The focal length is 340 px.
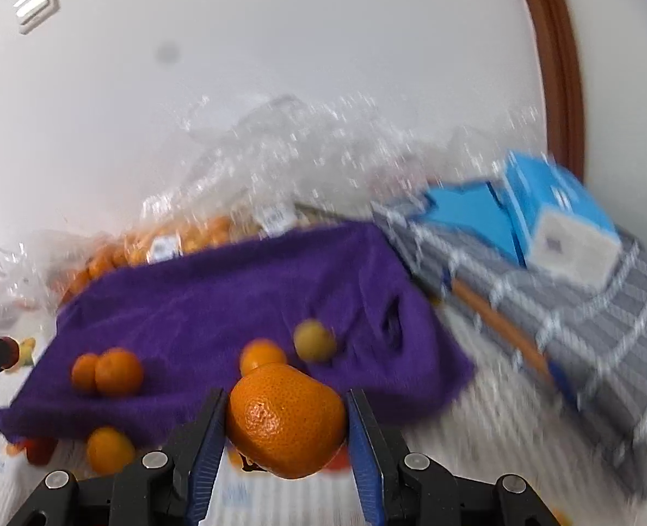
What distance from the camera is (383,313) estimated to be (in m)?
0.22

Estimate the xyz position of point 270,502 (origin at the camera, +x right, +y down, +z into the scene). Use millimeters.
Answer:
(-25, 126, 143)

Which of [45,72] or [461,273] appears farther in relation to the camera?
[45,72]

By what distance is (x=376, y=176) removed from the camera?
0.43 meters

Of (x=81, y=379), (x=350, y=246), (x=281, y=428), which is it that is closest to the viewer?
(x=281, y=428)

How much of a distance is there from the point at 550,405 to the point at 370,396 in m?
0.12

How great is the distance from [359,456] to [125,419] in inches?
6.40

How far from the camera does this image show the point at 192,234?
409 millimetres

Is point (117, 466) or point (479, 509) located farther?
point (117, 466)

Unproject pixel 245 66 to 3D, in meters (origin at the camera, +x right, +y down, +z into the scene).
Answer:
(-0.102, -0.287, 0.413)

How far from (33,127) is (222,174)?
38.3cm

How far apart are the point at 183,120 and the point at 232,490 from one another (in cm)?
47.3

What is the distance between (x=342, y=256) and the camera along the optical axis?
321 mm

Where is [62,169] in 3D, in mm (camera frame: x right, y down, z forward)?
(-438, -184, 435)

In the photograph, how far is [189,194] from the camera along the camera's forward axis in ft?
1.48

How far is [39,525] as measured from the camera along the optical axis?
35mm

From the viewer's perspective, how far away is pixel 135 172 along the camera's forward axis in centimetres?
45.9

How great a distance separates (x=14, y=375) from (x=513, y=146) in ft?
2.56

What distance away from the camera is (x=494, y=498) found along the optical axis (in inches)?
2.41

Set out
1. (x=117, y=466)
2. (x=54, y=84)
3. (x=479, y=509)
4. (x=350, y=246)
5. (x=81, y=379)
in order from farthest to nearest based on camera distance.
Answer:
(x=54, y=84)
(x=350, y=246)
(x=81, y=379)
(x=117, y=466)
(x=479, y=509)

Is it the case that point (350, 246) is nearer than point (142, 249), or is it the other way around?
point (350, 246)

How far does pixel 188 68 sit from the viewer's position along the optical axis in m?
0.40

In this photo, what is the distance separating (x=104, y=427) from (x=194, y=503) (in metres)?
0.16
